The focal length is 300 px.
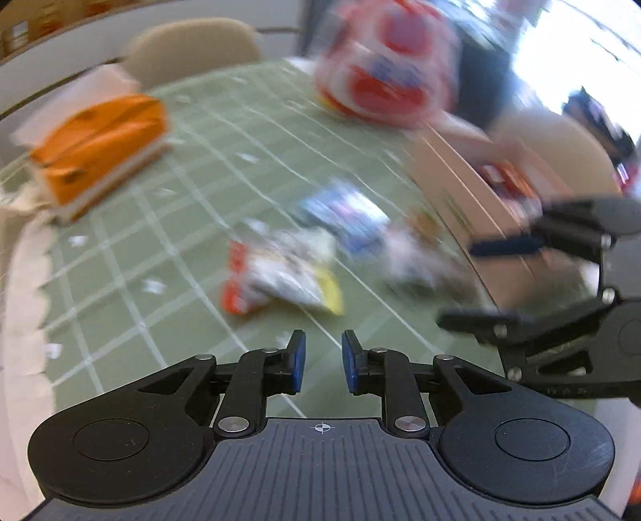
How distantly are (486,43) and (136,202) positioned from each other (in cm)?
222.9

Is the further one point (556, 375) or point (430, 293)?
point (430, 293)

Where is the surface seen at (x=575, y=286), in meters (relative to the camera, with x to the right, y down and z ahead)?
(0.316, 0.027, 0.272)

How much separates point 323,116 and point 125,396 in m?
0.428

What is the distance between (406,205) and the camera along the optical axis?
0.302 meters

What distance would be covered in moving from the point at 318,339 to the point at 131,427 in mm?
153

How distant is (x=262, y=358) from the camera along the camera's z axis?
0.312 ft

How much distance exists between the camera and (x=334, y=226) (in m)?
0.245

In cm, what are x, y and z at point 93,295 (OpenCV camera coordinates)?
(-17.9, 2.4, 18.6)

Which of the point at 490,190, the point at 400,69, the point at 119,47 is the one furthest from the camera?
the point at 119,47

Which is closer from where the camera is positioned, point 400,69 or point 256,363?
point 256,363

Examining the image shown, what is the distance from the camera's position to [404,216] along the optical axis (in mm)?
290

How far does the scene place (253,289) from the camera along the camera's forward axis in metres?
0.193

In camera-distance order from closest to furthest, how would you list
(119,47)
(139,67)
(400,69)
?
(400,69) → (139,67) → (119,47)

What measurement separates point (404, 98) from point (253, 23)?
1.060 m

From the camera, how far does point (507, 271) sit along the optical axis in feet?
0.718

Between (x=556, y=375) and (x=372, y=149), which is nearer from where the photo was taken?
(x=556, y=375)

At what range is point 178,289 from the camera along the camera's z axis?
8.03 inches

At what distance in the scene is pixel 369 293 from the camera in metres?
0.227

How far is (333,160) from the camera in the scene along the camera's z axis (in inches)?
13.12

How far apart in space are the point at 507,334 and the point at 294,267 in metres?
0.141

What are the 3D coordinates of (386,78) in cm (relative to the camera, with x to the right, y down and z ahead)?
(9.0, -25.4, 34.6)

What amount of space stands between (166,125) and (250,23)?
1.093m
